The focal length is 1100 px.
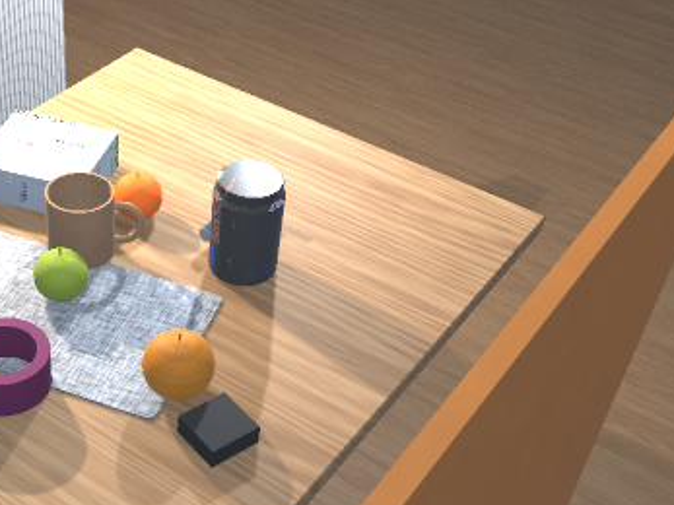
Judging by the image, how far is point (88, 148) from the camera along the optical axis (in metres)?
1.44

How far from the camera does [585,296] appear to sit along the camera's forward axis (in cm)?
94.0

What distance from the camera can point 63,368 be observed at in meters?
1.19

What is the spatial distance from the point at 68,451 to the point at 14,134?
520mm

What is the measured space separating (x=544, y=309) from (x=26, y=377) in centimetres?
55.2

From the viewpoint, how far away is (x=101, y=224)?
1.29 metres

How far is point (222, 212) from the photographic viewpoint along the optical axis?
4.194 ft

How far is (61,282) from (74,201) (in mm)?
154

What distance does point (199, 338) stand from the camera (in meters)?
1.16

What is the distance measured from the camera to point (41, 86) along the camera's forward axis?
1.86 m

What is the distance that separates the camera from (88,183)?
1338 mm

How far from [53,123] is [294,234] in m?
0.36

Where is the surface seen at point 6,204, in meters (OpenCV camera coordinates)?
(-0.434, -0.065, 1.408)

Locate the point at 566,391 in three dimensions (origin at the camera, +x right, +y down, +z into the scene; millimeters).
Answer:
(221, 137, 1114)

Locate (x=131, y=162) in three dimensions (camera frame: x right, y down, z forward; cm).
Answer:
(-28.7, -12.7, 151.8)

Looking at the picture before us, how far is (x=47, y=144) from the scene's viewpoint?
143.0 cm

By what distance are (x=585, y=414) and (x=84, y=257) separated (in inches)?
25.15
